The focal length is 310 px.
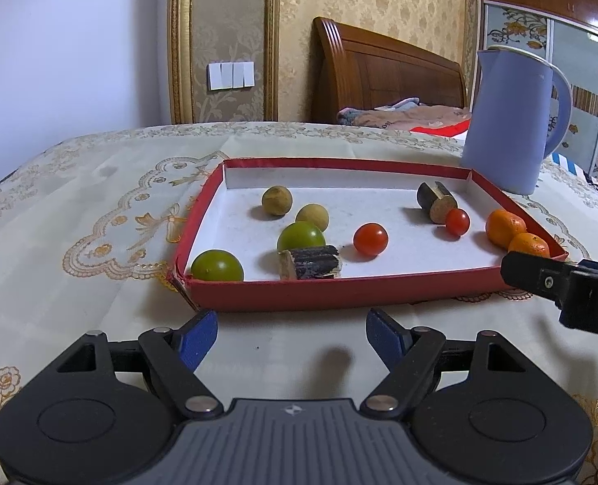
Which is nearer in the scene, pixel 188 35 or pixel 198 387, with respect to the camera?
pixel 198 387

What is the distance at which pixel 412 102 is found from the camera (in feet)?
4.885

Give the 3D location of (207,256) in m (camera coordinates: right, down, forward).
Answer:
(-0.056, 0.009, 0.185)

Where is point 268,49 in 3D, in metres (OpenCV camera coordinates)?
(-0.104, -0.679, 0.931)

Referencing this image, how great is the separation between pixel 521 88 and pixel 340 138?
338 mm

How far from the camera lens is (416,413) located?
0.055 metres

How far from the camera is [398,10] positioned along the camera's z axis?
4.436 feet

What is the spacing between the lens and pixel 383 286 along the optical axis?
181mm

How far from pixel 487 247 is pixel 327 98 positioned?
1.097 metres

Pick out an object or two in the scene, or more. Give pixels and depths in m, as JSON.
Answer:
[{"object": "red tray", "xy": [337, 289], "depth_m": 0.178}]

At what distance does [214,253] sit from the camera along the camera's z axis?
7.40 inches

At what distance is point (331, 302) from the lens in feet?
0.613

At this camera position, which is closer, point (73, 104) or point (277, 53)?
point (73, 104)

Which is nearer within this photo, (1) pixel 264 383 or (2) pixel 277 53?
(1) pixel 264 383

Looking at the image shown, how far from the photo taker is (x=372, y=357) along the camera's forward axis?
0.166m

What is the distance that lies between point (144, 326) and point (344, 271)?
14.6 cm

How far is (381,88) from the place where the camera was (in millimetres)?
1349

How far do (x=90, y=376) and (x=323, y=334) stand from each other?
13.9 cm
